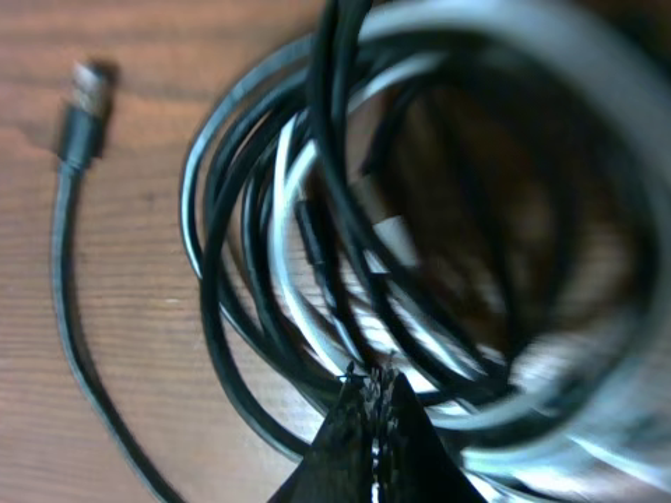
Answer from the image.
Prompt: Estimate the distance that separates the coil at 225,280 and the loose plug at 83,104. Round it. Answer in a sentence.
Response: In the real scene, the coil at 225,280 and the loose plug at 83,104 are separated by 3 inches, point to point.

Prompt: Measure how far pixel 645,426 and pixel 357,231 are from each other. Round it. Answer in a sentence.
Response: Taking depth into account, pixel 645,426 and pixel 357,231 are 4 inches apart.

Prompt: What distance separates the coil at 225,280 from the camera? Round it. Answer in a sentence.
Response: From the lens, the coil at 225,280 is about 6 inches away.

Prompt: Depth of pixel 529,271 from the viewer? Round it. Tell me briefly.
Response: The distance between the lens and pixel 529,271 is 5 inches.

